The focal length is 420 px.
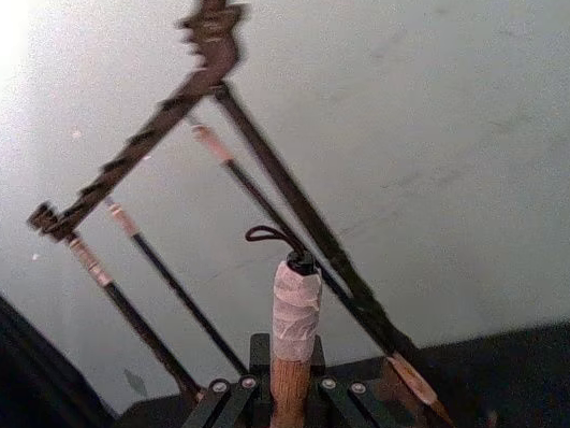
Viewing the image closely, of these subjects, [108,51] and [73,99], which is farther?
[73,99]

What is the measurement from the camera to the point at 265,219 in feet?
1.600

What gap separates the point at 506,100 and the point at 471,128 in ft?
0.103

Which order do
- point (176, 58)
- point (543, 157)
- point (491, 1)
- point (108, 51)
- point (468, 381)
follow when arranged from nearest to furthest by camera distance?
point (491, 1) < point (543, 157) < point (468, 381) < point (176, 58) < point (108, 51)

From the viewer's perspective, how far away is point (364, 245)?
44.6cm

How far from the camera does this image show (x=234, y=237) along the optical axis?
1.715ft

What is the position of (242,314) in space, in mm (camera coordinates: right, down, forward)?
(-61, 142, 595)

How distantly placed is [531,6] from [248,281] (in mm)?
411

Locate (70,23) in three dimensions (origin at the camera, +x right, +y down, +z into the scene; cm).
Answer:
(-24.2, -21.5, 46.1)

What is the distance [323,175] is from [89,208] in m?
0.219

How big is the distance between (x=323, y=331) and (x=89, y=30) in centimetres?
44.9

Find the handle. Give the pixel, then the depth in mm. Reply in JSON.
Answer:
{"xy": [290, 388], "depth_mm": 135}

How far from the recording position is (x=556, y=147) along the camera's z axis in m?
0.326

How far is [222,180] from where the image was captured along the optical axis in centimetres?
48.4

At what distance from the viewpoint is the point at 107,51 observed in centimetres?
45.8

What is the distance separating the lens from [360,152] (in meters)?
0.395

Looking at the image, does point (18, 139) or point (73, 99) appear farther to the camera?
point (18, 139)

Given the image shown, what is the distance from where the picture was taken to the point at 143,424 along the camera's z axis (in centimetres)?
78.3
